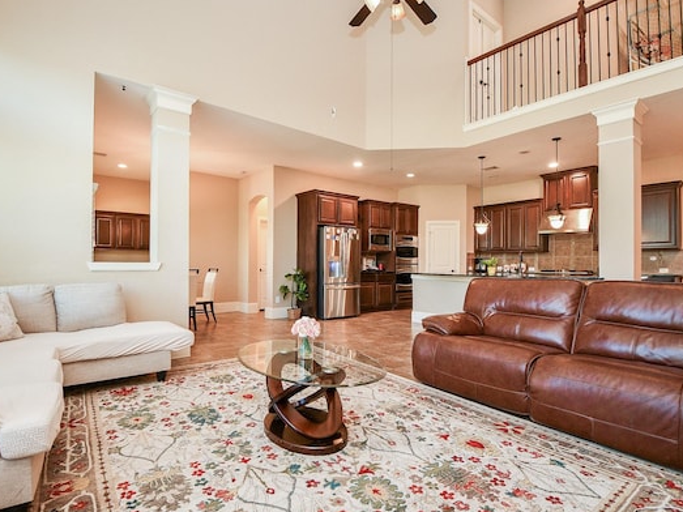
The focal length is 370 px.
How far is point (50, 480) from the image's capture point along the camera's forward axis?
1.81m

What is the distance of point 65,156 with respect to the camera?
371 centimetres

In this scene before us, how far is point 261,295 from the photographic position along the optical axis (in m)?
8.57

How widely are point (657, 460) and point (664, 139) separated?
559 cm

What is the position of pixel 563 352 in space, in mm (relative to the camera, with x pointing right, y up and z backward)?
(1699, -736, -2831)

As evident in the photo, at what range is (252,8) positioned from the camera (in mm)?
5046

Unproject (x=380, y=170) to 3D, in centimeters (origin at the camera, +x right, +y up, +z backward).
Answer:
(84, 184, -792)

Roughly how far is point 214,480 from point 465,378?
1.94 meters

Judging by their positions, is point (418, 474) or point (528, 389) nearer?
point (418, 474)

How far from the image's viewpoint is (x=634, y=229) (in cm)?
430

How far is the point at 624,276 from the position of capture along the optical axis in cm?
432

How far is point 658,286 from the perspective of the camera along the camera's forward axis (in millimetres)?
2656

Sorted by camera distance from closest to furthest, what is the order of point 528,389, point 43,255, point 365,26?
point 528,389
point 43,255
point 365,26

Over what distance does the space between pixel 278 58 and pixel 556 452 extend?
18.3ft

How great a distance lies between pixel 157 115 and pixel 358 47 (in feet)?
12.8

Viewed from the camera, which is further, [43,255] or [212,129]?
[212,129]

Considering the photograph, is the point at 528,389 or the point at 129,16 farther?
the point at 129,16

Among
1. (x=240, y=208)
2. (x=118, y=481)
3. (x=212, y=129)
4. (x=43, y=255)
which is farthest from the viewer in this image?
(x=240, y=208)

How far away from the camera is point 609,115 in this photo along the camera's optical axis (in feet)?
14.7

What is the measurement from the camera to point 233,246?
28.1 ft

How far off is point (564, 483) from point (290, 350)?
1.81 meters

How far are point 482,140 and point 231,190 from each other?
554 centimetres

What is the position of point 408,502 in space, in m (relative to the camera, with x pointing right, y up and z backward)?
(0.31, -1.14, -1.69)
